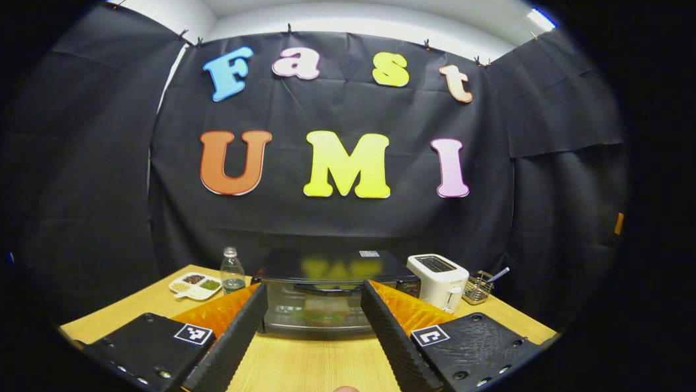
Operator: Report the point-to-point distance between the point at (498, 225) and the point at (329, 316).
[A] 148.4cm
[B] 28.6cm
[C] 49.5cm
[D] 85.7cm
Robot: D
Operator: Can you tell how far the point at (440, 249) is from the camera?
[A] 82.5cm
[B] 142.0cm
Robot: A
Operator: How far from the electric oven at (323, 292) is the point at (271, 80)?
[A] 55.8cm
[B] 297.9cm
[C] 97.5cm
[D] 170.5cm
Robot: C
